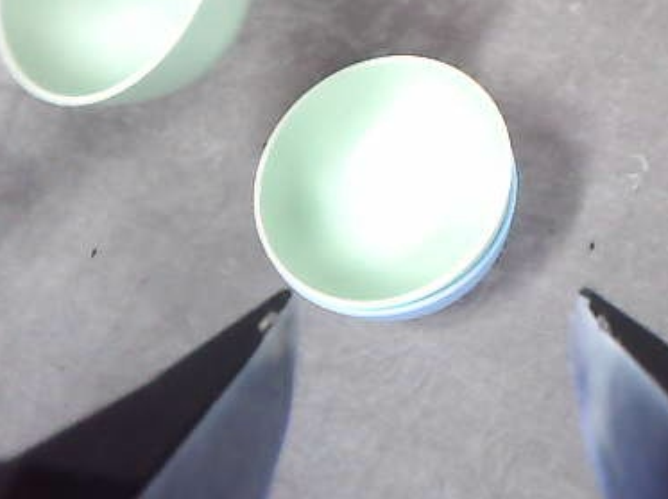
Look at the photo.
**Question:** How far ahead of your fingertips is the top green bowl seen at (119, 9), counting only the way the gripper faces in cm? No need to be exact. Say it as you would aloud.
**Answer:** thirty-four centimetres

**Question:** left/right distance from the fingertips to the top green bowl seen at (119, 9)
I need it in cm. No need to be exact. Say it as you would aloud.
**Answer:** eighteen centimetres left

